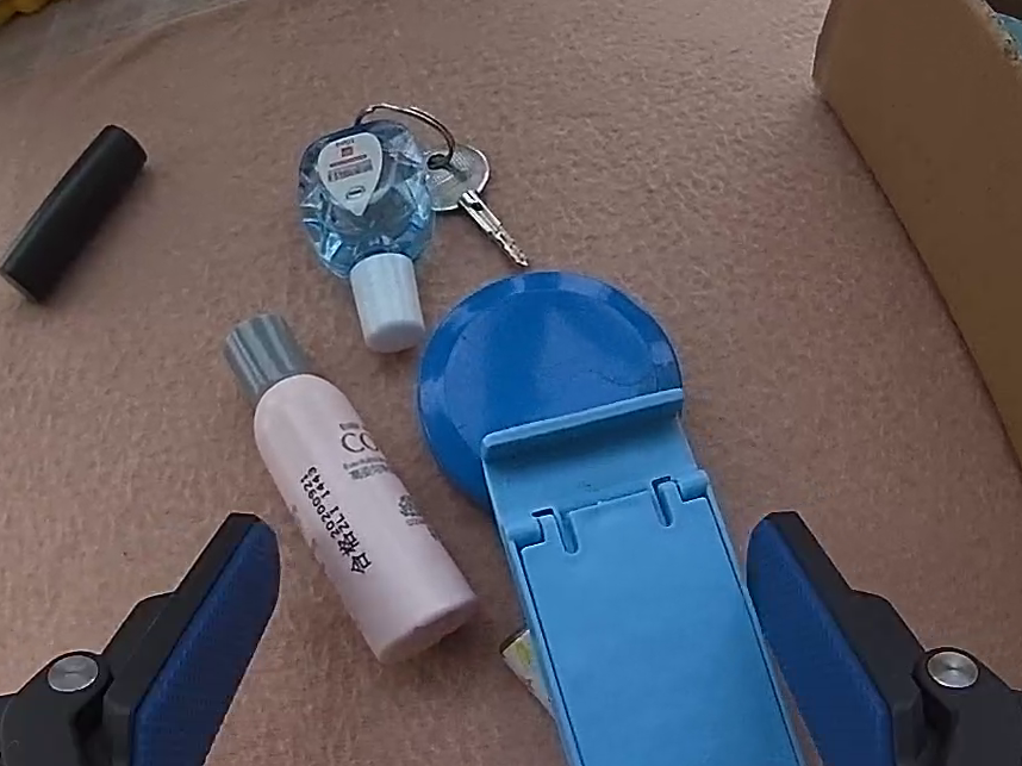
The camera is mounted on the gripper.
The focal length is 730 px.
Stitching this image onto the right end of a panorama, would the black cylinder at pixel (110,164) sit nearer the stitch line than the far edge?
yes

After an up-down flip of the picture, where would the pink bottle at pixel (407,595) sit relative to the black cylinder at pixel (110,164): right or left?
right

